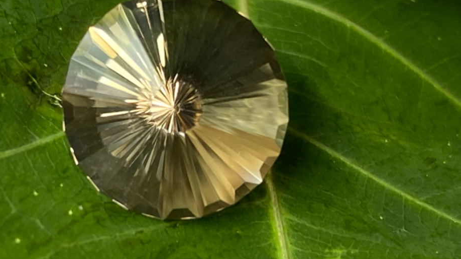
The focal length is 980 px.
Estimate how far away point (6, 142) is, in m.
0.067
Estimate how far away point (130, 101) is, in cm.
6.3
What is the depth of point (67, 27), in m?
0.071
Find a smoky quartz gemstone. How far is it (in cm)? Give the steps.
Location: (174, 105)
Endpoints: (126, 1), (224, 207)
Span in pixels = sqrt((224 - 126)^2 + (207 - 1)^2) = 228 px
Physical span: about 1.5 cm
Distance from the camera = focal length * physical span / span in pixels = 980 * 1.5 / 228 = 6.4 cm
